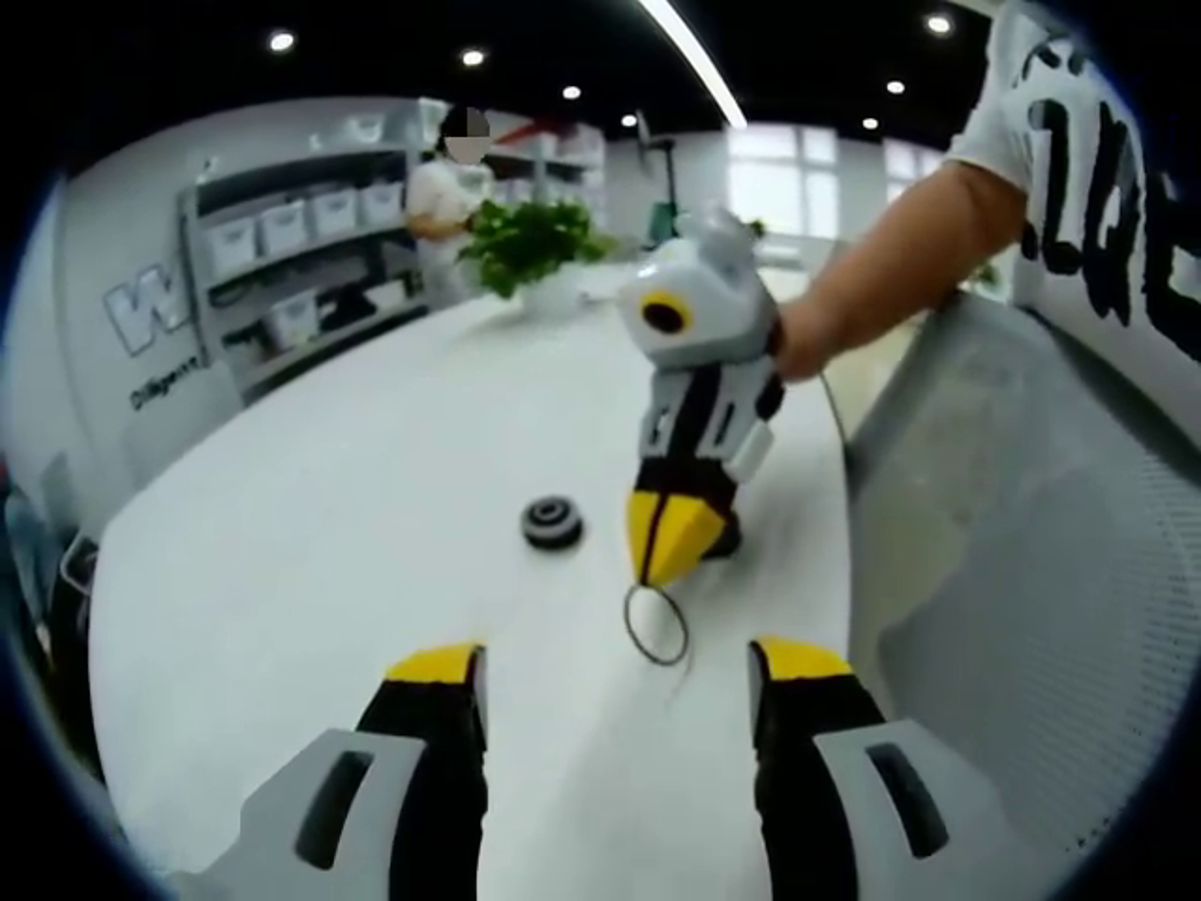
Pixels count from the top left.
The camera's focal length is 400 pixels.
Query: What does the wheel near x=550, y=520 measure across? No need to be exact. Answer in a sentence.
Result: Width-wise, the wheel near x=550, y=520 comes in at 4 cm.
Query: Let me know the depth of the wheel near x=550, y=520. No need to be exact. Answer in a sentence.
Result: The camera sees the wheel near x=550, y=520 at a depth of 26 cm.
